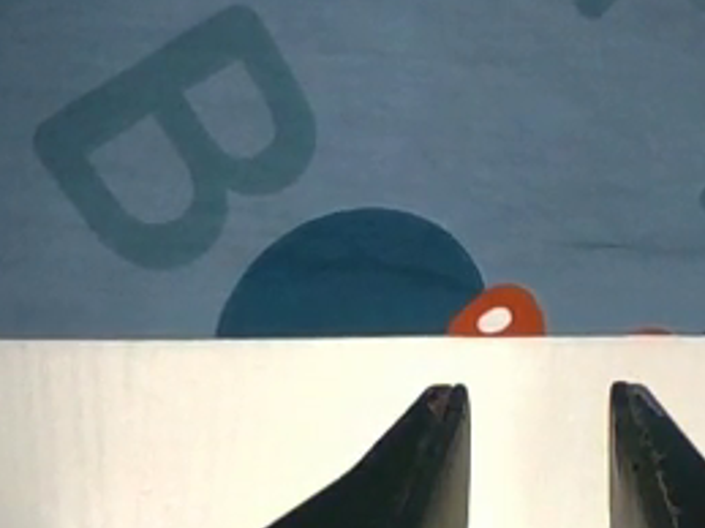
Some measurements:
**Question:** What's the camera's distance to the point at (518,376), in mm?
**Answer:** It's 302 mm away.

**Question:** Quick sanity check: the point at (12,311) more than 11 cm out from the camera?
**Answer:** Yes

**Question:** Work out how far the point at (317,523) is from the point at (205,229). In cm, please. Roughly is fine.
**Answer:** Approximately 17 cm.

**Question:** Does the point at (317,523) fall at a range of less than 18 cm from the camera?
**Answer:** Yes

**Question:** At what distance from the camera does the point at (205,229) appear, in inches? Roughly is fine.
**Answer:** I'd estimate 10 in.

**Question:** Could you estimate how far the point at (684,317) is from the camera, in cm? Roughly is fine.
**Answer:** Somewhere near 31 cm.

